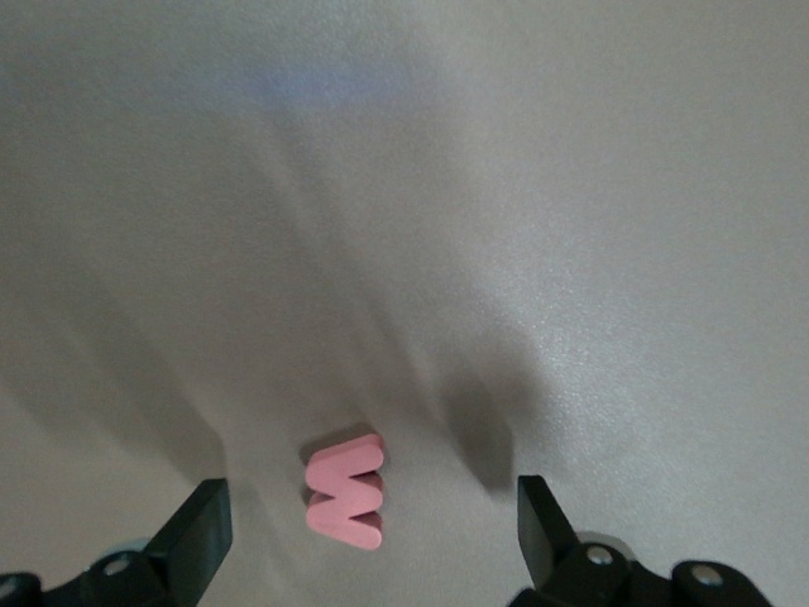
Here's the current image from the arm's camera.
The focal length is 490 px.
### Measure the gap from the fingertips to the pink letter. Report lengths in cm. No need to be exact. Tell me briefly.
roughly 2 cm

